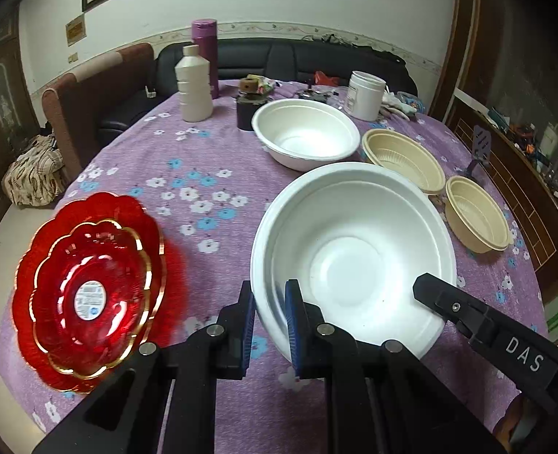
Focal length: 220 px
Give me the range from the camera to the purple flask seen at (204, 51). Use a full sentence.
The camera is separated from the purple flask seen at (204, 51) by 38.2cm.
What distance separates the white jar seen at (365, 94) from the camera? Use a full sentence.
Measured from the camera, the white jar seen at (365, 94) is 41.1cm away.
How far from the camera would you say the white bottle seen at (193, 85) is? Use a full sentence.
The distance from the camera to the white bottle seen at (193, 85) is 33.9cm.
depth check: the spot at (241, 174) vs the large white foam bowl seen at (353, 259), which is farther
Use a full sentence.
Comparing the spot at (241, 174) with the large white foam bowl seen at (353, 259), the object at greater depth is the spot at (241, 174).
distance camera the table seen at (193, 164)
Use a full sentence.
Along the camera's viewing axis, the table seen at (193, 164) is 30.3cm out.
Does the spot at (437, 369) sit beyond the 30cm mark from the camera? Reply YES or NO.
NO
